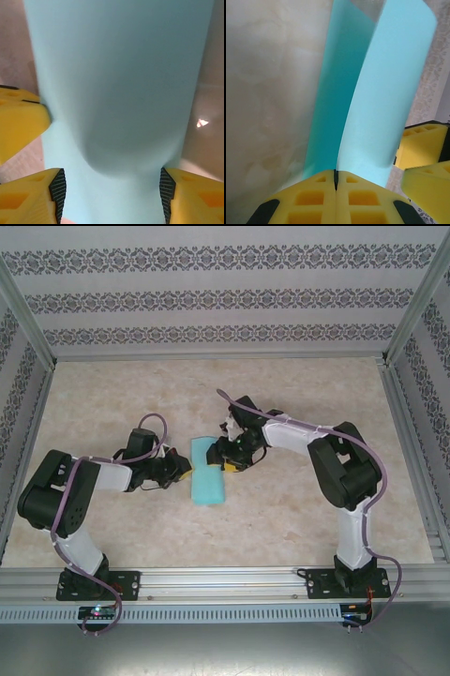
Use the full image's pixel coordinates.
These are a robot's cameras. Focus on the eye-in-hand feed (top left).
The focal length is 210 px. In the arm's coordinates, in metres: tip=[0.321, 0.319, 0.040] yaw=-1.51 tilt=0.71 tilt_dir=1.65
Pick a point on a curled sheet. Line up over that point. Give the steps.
Curled sheet: at (122, 65)
Going straight down, the gripper lands at: (143, 150)
Gap right in the picture ≈ -0.015 m
Gap up in the picture ≈ 0.043 m
Picture right, in the arm's axes = (cos(yaw), sin(yaw)) = (cos(-1.51), sin(-1.51)) = (0.061, -0.998)
Picture up, in the arm's axes = (-sin(yaw), cos(yaw)) = (0.998, 0.061)
Move = gap right × picture right + gap up × picture up = -0.015 × (0.061, -0.998) + 0.043 × (0.998, 0.061) = (0.042, 0.018) m
Target = tip + move = (0.321, 0.319) + (0.042, 0.018) = (0.363, 0.337) m
Distance to move = √(0.042² + 0.018²) = 0.046 m
Lined up already (within 0.02 m)? 0.046 ≥ 0.02, so no
